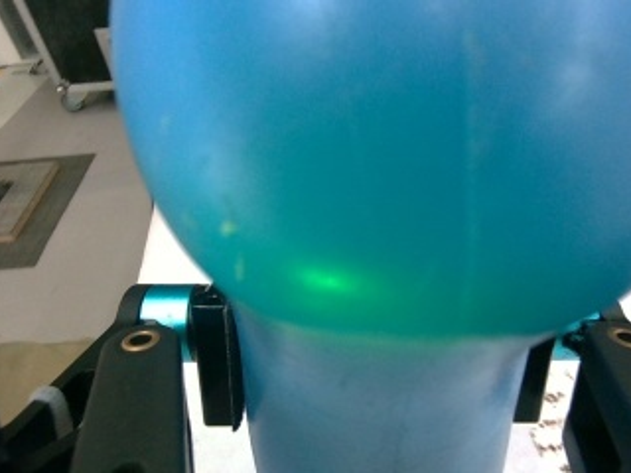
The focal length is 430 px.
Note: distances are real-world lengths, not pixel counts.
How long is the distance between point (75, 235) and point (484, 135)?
5.214 feet

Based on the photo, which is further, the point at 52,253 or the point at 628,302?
the point at 52,253

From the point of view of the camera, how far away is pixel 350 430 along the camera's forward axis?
6.7cm

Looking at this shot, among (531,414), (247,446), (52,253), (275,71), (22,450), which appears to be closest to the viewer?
(275,71)

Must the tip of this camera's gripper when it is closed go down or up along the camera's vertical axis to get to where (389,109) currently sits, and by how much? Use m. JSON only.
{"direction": "up", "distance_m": 0.018}

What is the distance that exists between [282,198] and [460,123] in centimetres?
1.9

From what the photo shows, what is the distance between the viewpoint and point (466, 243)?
0.147ft

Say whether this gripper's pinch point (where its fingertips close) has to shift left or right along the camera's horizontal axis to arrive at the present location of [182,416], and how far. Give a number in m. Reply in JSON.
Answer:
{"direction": "left", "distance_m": 0.025}

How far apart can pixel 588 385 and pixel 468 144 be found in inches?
2.18

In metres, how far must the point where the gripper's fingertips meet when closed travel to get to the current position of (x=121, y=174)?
1.74

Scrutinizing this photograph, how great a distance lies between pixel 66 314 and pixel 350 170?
1342 mm

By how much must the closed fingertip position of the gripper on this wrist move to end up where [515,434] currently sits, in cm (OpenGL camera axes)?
(9.6, -9.6, -10.9)

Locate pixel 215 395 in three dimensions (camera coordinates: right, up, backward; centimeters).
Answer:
(-2.0, -3.2, -8.6)

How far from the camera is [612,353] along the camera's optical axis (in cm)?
6.7

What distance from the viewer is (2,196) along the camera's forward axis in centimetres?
154.6

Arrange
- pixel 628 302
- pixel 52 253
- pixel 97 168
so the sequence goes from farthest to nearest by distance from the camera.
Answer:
pixel 97 168, pixel 52 253, pixel 628 302

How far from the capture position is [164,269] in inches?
12.64

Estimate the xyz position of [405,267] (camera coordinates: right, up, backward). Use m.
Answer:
(0.010, -0.003, -0.046)

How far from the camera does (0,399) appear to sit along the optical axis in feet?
1.17

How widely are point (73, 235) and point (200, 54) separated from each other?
5.177 ft

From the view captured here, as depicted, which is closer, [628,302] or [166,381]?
[166,381]

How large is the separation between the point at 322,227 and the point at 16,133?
2405 millimetres

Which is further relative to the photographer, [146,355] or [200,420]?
[200,420]

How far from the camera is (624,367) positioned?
64 mm

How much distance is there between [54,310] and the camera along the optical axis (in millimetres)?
1180

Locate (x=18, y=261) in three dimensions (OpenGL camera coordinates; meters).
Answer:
(-0.933, -0.077, -1.329)

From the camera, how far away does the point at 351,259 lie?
46 mm
